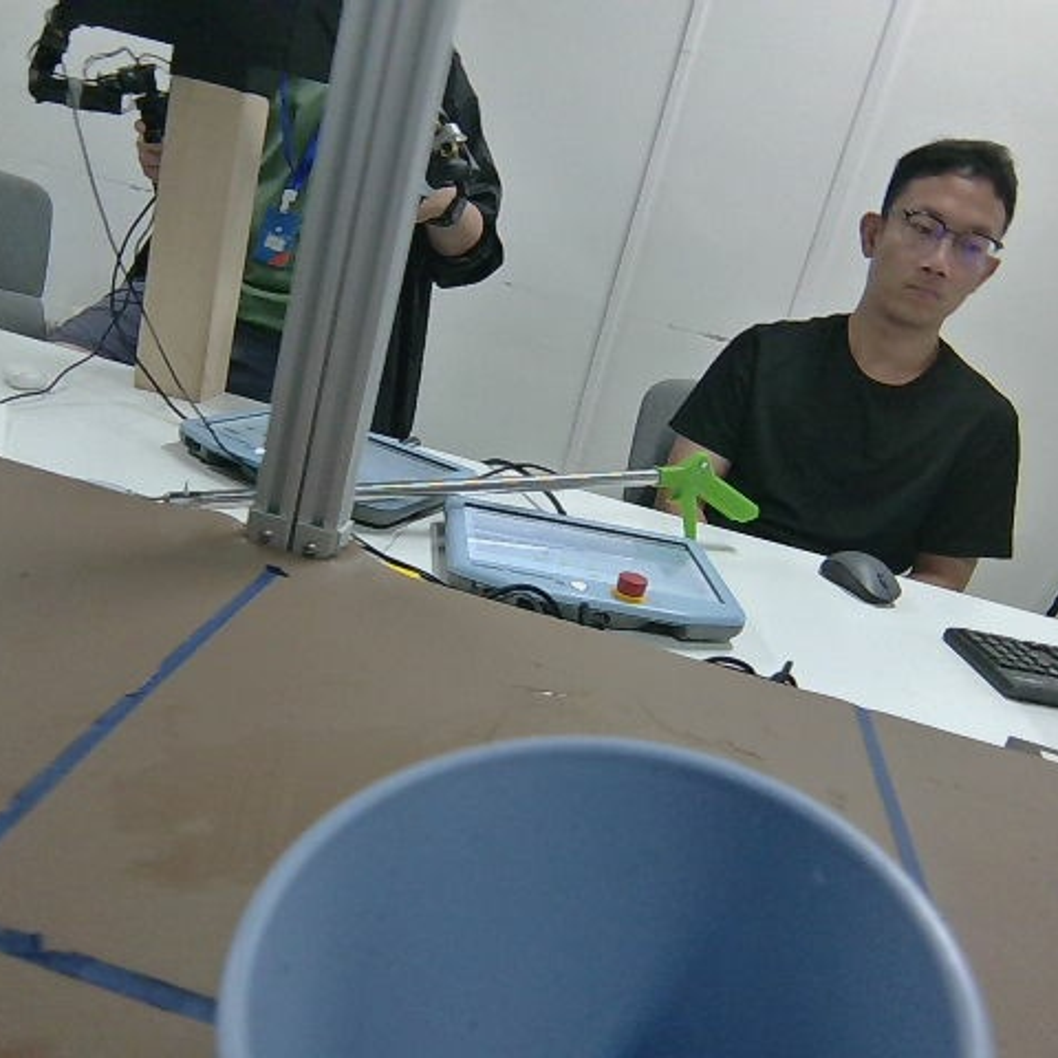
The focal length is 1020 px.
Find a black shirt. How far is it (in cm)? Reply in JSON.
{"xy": [854, 461], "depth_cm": 151.0}
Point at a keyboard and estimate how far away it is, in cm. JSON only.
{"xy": [1039, 673], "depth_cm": 107.9}
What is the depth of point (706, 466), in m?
1.224
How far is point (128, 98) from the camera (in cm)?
142.4
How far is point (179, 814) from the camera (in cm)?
42.3
